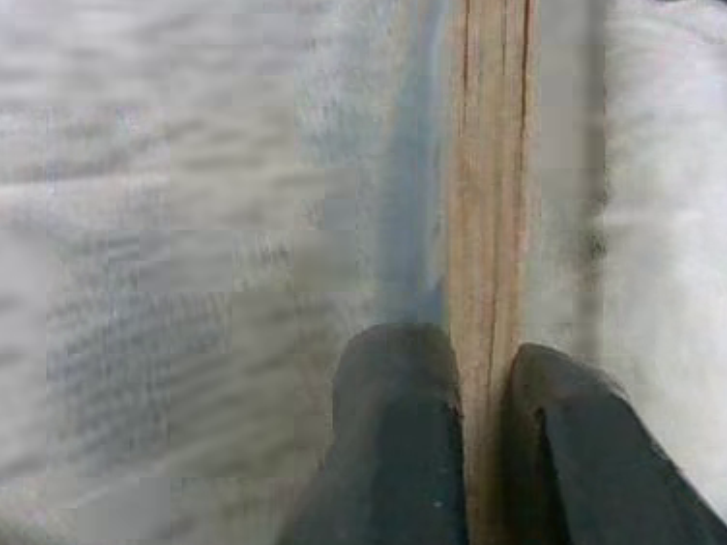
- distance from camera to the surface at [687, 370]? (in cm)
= 49.6
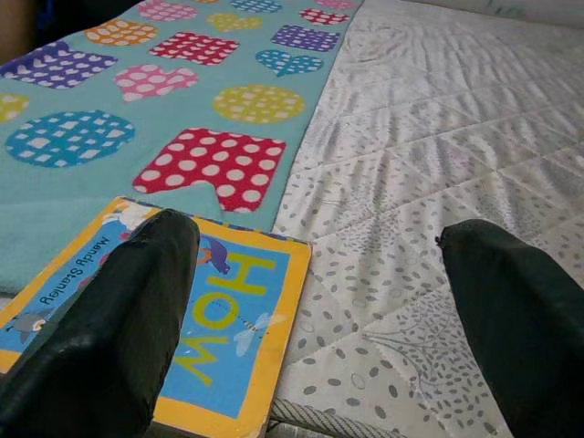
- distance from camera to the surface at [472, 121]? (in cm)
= 56.3
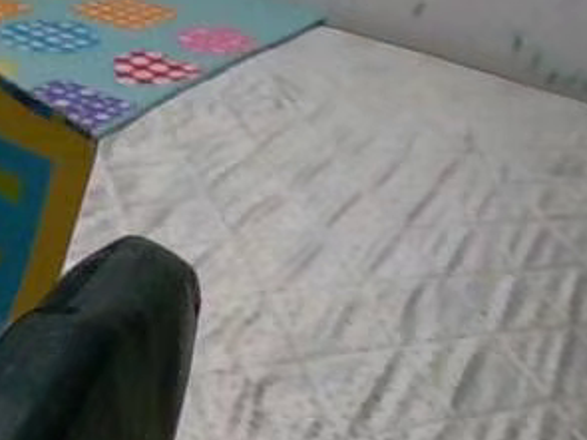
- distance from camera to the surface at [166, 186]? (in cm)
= 91.6
